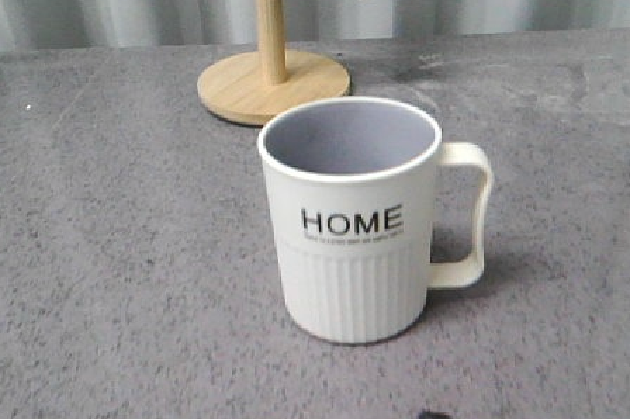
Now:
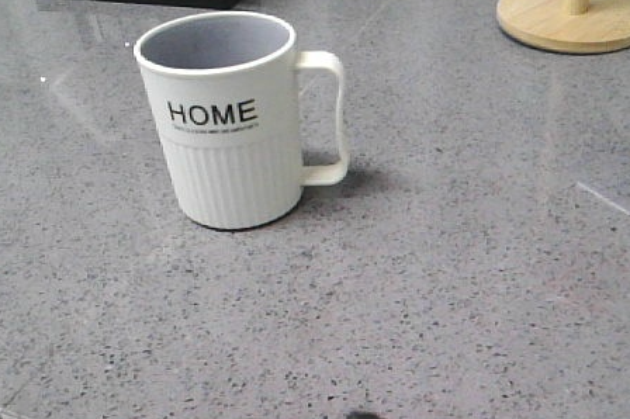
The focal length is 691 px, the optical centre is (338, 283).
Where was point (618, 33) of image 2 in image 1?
[319, 99]
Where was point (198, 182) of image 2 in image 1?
out of view
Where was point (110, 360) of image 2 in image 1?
out of view
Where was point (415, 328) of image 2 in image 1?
out of view
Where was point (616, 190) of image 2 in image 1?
hidden
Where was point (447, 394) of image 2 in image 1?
out of view
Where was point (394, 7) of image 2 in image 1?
[90, 96]
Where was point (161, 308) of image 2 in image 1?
out of view
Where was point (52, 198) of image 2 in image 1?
out of view
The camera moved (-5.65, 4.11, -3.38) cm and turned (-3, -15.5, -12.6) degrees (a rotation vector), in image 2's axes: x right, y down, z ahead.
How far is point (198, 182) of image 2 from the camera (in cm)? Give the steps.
Same point in image 1: out of view, so can't triangulate
Depth ≈ 37.3 cm
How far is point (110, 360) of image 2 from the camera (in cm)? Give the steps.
Same point in image 1: out of view, so can't triangulate
Depth ≈ 32.1 cm
